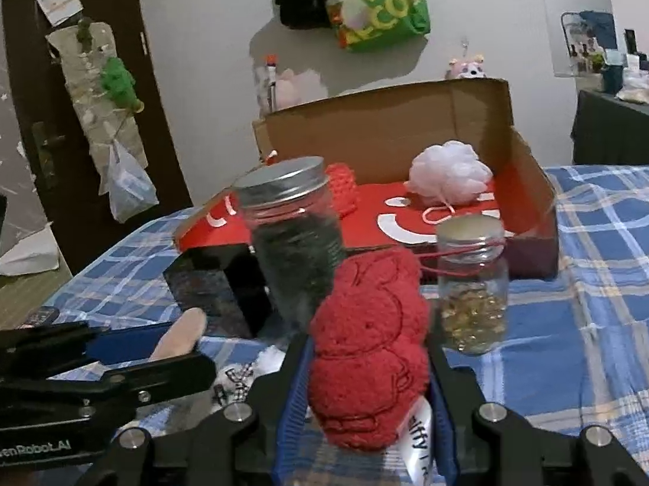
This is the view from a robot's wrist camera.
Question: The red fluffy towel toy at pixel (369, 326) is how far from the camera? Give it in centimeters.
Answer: 10.4 cm

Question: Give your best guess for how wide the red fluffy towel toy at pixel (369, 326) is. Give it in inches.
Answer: 1.3 in

